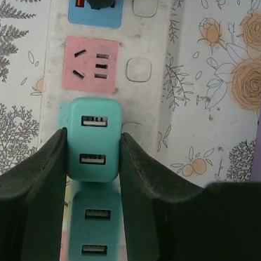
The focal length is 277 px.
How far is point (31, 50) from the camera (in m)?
0.201
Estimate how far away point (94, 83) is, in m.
0.176
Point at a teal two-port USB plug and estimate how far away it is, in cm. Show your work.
Location: (94, 135)
Endpoints: (90, 98), (90, 182)
Span in the image = 182 − 98 = 84 px
Physical span ≈ 3.9 cm
Depth = focal length × physical span / span in the image = 277 × 3.9 / 84 = 12.9 cm
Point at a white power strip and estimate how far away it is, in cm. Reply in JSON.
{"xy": [151, 40], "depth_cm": 17.8}
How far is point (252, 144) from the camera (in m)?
0.220
